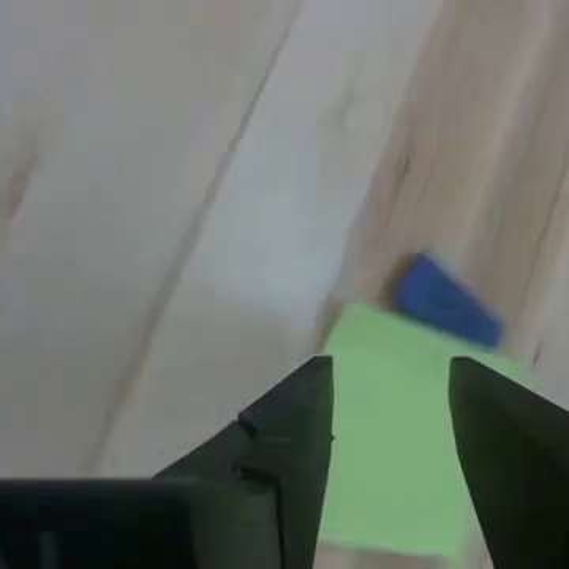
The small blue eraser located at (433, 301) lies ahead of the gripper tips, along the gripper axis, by six centimetres.
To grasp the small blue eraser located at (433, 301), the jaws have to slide right.
